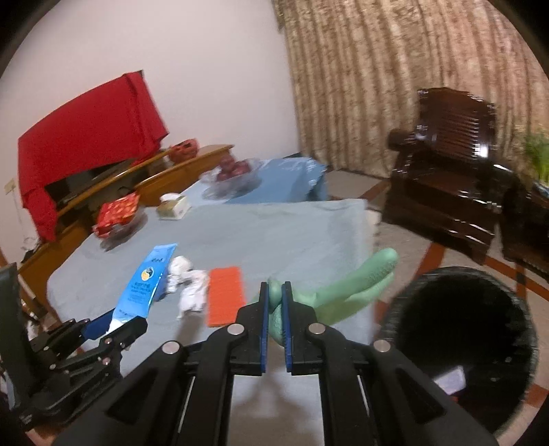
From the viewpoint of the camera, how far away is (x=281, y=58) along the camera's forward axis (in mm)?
1917

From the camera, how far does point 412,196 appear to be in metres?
1.072

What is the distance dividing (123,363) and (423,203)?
146.2 cm

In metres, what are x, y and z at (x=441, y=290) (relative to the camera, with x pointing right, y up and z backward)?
(0.299, -0.102, -0.283)

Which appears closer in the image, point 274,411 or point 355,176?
point 274,411

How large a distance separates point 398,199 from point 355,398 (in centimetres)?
137.7

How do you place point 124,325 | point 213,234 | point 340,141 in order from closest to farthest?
point 124,325, point 213,234, point 340,141

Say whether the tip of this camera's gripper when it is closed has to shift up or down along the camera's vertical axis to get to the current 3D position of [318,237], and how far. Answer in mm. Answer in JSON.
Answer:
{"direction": "up", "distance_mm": 28}

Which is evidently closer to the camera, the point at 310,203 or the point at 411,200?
the point at 310,203

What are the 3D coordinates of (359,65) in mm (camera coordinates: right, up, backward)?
(836, 1676, -1468)

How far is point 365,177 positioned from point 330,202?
5.703 feet

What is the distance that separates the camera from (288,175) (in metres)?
0.898

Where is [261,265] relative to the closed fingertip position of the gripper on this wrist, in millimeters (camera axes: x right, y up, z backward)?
(-31, -29, -312)

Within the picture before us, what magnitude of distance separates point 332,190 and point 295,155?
3.356 ft

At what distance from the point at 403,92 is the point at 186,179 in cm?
200.7

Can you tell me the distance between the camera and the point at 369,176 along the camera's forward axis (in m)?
2.043

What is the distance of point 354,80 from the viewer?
1.603 m

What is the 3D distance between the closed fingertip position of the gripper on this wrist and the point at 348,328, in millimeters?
206

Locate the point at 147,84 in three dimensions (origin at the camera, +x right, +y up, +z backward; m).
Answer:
(-1.078, 1.264, -1.193)

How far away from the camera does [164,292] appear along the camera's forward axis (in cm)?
40.6

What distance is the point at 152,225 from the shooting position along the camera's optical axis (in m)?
0.724

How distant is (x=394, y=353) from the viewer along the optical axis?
60 millimetres

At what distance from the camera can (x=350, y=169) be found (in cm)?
223.4

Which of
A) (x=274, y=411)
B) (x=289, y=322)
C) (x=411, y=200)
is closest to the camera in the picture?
(x=289, y=322)

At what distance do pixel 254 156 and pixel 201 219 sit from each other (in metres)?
1.761

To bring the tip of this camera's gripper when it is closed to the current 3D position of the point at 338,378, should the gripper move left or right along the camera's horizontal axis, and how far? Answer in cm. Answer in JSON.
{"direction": "right", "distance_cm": 1.8}

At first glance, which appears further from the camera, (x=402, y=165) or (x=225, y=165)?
(x=402, y=165)
